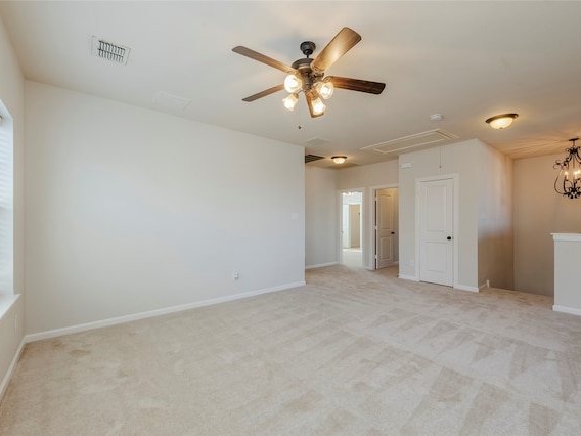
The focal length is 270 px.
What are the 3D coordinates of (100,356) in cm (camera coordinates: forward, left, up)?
(260, 177, -129)

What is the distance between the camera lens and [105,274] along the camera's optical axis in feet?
10.9

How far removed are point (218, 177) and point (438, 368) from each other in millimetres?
3618

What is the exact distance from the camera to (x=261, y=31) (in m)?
2.09

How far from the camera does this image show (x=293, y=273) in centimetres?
515

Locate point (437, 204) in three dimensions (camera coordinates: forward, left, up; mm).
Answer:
(5230, -2870, 267)

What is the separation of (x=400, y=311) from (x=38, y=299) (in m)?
4.26

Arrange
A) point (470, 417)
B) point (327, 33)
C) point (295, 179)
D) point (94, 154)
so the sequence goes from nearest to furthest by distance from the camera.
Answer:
1. point (470, 417)
2. point (327, 33)
3. point (94, 154)
4. point (295, 179)

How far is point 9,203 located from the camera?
97.1 inches

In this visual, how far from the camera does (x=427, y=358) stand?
8.03ft

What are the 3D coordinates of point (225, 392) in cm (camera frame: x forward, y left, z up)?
(204, 48, -130)

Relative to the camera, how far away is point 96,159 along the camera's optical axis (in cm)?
328

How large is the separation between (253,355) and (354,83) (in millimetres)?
2552

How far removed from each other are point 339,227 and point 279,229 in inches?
118

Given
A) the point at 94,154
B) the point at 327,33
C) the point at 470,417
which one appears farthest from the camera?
the point at 94,154

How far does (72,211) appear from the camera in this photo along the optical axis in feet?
10.3

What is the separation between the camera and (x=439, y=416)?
5.72 ft

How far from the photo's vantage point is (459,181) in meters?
4.89

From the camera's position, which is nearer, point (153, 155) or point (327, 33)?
point (327, 33)

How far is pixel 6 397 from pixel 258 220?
3327 millimetres

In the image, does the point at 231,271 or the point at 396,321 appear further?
the point at 231,271

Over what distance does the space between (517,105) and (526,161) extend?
358 centimetres
